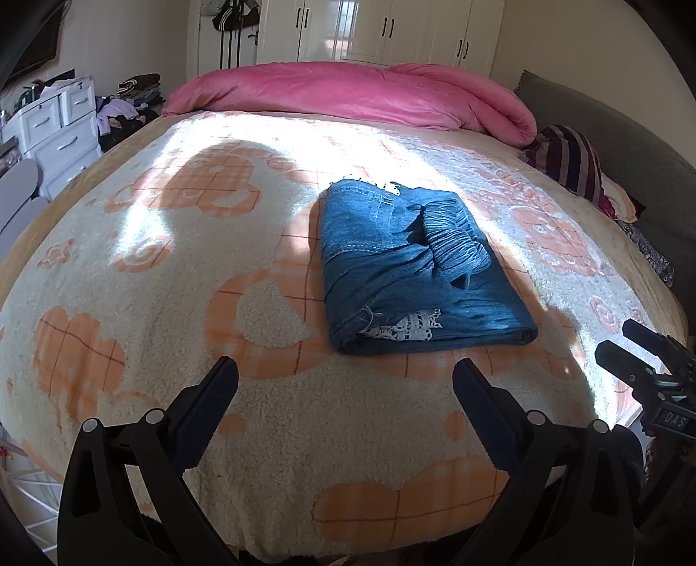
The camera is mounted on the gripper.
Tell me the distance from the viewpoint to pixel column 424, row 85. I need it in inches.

34.7 inches

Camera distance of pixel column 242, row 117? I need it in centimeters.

53.3 centimeters

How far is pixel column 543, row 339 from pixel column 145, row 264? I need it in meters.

0.395 meters

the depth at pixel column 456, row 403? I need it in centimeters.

16.4 centimeters

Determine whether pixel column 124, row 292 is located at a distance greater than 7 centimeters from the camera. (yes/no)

yes

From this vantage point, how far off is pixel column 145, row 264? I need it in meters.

0.203 meters

